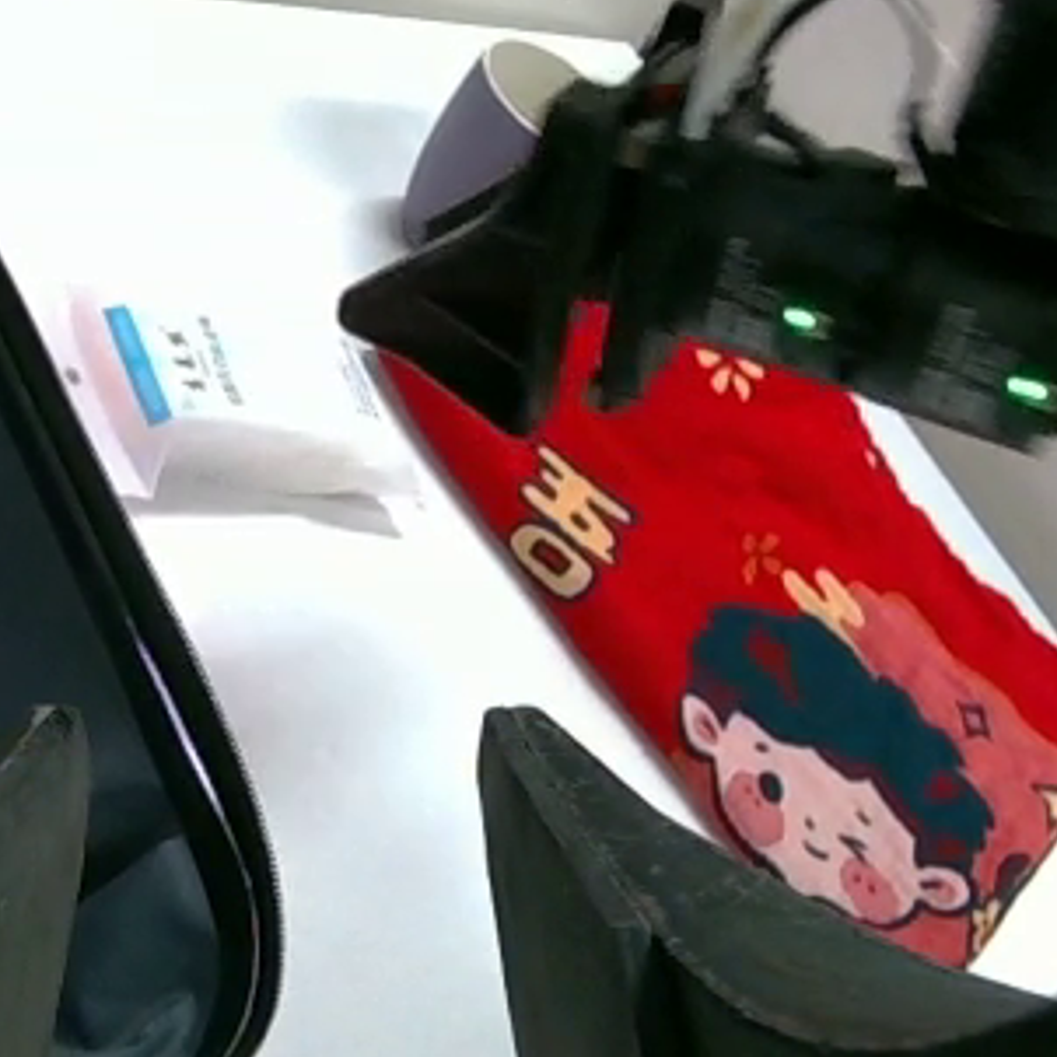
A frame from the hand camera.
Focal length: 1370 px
1. With sorted(objs, key=lambda o: -o.x), would the red cartoon-print cloth at <869, 726> appear before or after a detection at the image's centre column?
1) after
2) before
2)
2. Before grasping, the arm should get the red cartoon-print cloth at <869, 726> into the image centre. Should the camera yaw left or right?
1) left
2) right
2)
